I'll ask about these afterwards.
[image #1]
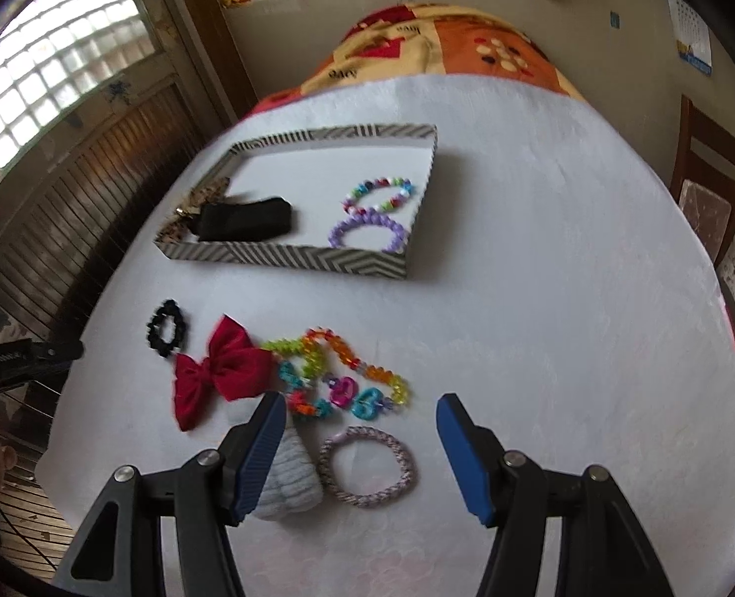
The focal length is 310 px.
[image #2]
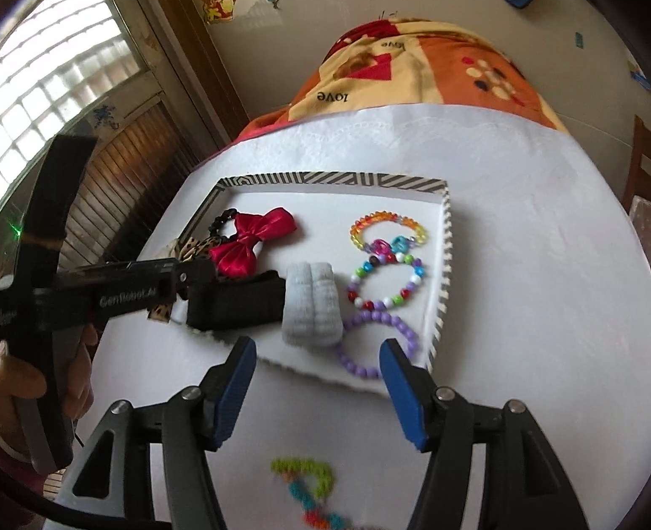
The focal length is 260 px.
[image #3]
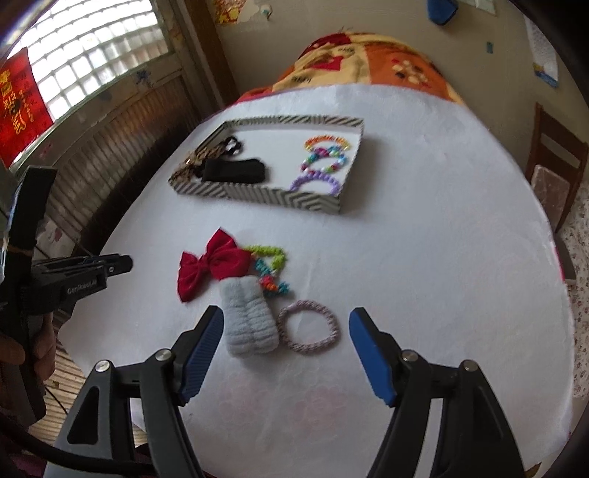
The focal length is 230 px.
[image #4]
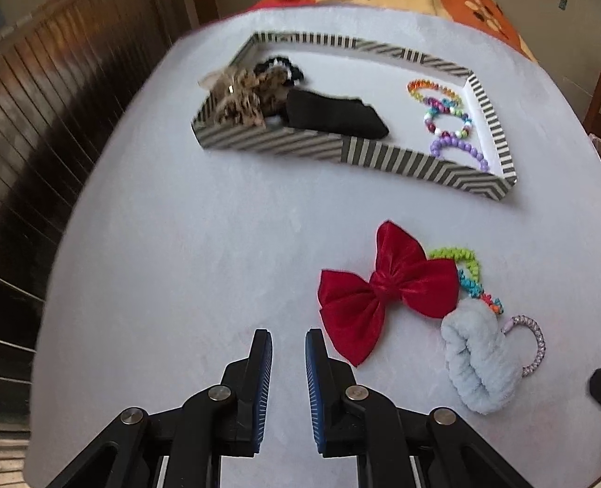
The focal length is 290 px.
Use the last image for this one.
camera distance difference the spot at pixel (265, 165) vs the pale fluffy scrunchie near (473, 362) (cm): 11.3
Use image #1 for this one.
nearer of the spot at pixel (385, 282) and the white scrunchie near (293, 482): white scrunchie near (293, 482)
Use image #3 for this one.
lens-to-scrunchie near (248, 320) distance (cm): 20.1
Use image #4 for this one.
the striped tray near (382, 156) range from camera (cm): 24.7
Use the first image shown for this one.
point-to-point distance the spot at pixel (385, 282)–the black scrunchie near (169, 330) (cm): 23.5
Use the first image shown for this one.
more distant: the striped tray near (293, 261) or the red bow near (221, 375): striped tray
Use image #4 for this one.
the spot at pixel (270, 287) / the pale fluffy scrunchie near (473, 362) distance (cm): 15.7
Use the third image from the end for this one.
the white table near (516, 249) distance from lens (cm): 23.3
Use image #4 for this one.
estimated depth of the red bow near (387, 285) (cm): 19.3
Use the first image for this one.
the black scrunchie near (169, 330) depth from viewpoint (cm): 27.7
